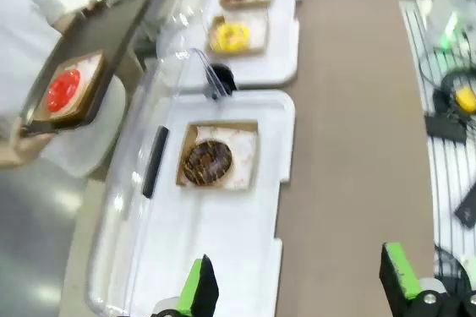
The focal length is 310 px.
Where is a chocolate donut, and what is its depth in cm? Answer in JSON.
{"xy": [206, 161], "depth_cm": 53.9}
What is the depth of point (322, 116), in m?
0.57
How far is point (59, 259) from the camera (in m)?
1.56
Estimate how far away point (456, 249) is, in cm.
55.2
